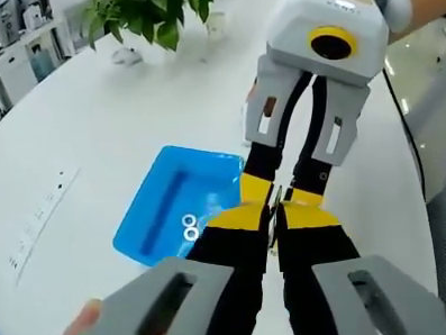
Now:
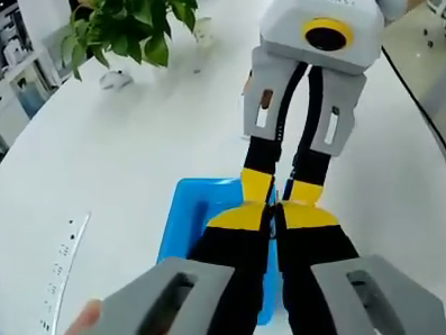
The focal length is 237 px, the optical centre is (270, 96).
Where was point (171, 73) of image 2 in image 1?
[179, 58]
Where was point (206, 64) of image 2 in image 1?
[213, 55]
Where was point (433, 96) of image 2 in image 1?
[416, 114]
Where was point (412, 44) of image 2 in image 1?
[423, 69]
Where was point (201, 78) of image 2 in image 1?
[207, 66]
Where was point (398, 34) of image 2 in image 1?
[410, 57]
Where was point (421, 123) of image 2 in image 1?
[404, 139]
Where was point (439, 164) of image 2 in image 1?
[411, 180]
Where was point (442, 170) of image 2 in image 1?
[415, 188]
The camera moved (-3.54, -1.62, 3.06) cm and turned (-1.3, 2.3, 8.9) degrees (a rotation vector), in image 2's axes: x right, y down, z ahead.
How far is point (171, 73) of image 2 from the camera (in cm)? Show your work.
Match in image 1: (179, 58)
Lens distortion: too large to triangulate
Estimated depth: about 61.3 cm
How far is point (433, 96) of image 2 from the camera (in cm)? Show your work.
Match in image 1: (416, 114)
Lens distortion: too large to triangulate
Estimated depth: about 36.0 cm
